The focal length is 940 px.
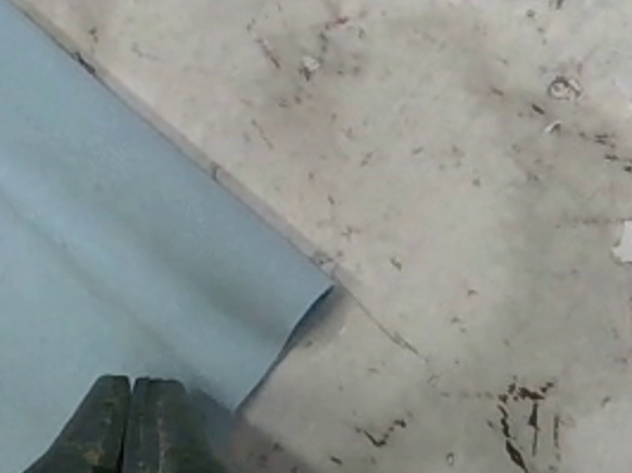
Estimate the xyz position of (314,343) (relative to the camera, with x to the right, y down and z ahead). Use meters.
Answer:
(-0.001, 0.016, 0.143)

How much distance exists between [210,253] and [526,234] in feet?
0.155

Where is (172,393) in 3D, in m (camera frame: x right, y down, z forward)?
(-0.021, 0.023, 0.135)

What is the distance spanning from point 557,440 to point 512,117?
0.148 ft

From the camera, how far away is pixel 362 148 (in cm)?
14.1

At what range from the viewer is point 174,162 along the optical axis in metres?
0.149

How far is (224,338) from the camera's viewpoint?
5.81 inches

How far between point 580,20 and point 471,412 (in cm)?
5.6

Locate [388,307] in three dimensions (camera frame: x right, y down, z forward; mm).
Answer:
(10, 11, 140)

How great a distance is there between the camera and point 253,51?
145mm

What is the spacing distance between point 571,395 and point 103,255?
0.246 feet

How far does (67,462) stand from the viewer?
0.102m

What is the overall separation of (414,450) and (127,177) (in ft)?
0.205

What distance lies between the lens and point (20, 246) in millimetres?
158

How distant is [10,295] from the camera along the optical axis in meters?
0.158

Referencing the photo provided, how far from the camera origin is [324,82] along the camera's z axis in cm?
14.2

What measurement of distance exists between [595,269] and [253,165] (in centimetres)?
5.1

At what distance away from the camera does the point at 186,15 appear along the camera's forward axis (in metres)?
0.148
